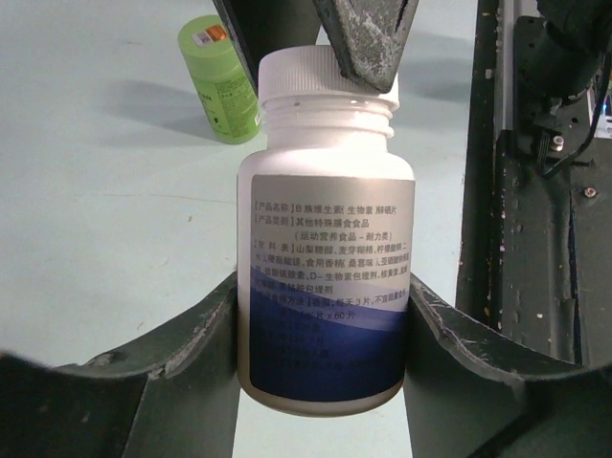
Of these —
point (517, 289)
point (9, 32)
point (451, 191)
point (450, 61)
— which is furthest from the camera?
point (9, 32)

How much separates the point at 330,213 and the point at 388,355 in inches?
1.62

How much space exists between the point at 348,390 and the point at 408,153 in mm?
323

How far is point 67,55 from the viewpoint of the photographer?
0.485 meters

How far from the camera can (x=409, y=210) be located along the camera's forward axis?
11.0 centimetres

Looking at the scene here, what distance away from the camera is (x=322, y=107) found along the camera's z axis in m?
0.102

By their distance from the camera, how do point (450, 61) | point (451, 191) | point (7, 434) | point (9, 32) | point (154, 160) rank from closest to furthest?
1. point (7, 434)
2. point (451, 191)
3. point (154, 160)
4. point (450, 61)
5. point (9, 32)

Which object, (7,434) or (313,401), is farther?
(313,401)

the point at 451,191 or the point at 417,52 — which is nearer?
the point at 451,191

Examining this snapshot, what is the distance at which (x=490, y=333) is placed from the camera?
8.8cm

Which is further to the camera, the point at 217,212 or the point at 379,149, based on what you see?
the point at 217,212

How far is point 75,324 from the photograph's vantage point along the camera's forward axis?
0.339 m

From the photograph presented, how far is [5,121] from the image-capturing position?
1.456ft

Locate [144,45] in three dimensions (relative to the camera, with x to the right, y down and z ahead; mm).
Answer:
(-185, -211, 483)

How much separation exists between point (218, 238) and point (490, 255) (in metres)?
0.238

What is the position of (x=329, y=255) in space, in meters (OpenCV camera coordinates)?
(0.006, 0.007, 0.100)

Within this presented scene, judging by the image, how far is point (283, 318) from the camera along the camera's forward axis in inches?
4.07

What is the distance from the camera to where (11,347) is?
0.334m

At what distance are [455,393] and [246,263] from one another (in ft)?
0.195

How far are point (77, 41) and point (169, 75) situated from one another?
132 mm

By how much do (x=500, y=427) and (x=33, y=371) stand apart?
6.0 centimetres

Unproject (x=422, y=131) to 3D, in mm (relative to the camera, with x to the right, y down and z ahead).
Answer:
(117, -97, 403)

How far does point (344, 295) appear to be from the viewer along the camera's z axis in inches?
3.97
